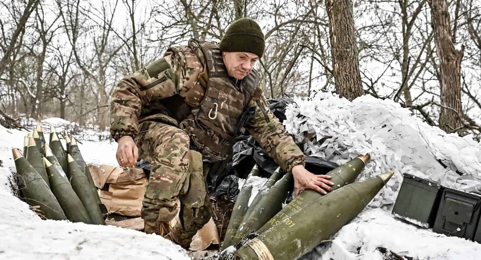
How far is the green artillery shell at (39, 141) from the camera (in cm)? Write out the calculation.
Edge pixels: (34, 129), (44, 154)
True size ~ 25.1 cm
Size in pixels = sqrt((44 - 34)**2 + (154 - 129)**2) = 27 px
Focal length ~ 320 px
Distance from the camera = focal length * true size / size in pixels = 320 * 25.1 / 27 = 297.5 cm
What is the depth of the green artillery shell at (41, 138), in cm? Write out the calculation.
Edge pixels: (36, 125), (43, 154)
True size ~ 29.8 cm
Size in pixels = sqrt((43 - 36)**2 + (154 - 125)**2) = 30 px
Distance from the camera = focal length * true size / size in pixels = 320 * 29.8 / 30 = 317.9 cm
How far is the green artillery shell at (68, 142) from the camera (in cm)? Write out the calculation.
Edge pixels: (66, 134), (68, 153)
True size ~ 20.2 cm
Size in pixels = sqrt((68 - 66)**2 + (153 - 134)**2) = 19 px
Distance from the camera = focal length * true size / size in pixels = 320 * 20.2 / 19 = 340.2 cm
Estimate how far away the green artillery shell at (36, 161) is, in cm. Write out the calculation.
Edge pixels: (30, 137), (49, 186)
True size ~ 42.2 cm
Size in pixels = sqrt((49 - 30)**2 + (186 - 137)**2) = 53 px
Distance from the camera = focal length * true size / size in pixels = 320 * 42.2 / 53 = 254.8 cm
